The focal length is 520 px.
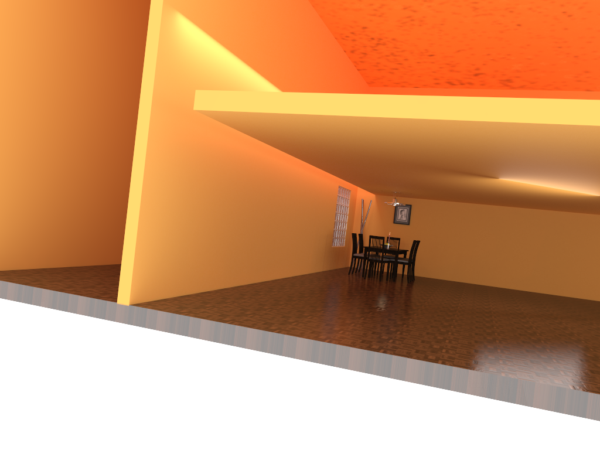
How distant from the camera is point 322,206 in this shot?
31.4 ft

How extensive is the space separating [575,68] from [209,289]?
7783mm

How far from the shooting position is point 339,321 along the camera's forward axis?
15.8 feet

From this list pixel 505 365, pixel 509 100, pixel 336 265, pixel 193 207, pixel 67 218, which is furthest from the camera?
pixel 336 265

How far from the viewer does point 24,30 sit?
555 centimetres

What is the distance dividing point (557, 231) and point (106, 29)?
9.10 m

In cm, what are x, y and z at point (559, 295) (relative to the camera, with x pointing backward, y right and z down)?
(-1059, 529, 144)

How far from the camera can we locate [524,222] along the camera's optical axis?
1085cm

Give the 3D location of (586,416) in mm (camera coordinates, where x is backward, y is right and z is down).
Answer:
(-3330, 1838, 1226)

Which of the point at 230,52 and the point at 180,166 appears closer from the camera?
the point at 180,166

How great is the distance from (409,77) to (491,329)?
6.95 m

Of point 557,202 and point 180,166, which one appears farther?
point 557,202

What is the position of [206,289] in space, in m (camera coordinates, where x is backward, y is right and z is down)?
(-5.77, -1.04, 0.71)

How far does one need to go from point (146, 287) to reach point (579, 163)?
415 cm

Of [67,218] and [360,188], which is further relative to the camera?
[360,188]

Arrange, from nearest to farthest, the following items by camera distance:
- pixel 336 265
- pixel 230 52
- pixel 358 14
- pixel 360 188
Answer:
1. pixel 230 52
2. pixel 358 14
3. pixel 336 265
4. pixel 360 188

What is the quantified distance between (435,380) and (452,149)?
2203 millimetres

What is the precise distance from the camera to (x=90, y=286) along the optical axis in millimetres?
5251

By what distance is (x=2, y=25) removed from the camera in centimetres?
530

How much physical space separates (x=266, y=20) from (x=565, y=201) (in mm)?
5573

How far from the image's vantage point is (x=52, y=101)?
19.7 ft

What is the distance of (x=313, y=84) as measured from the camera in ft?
27.5

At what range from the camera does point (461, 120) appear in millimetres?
3647
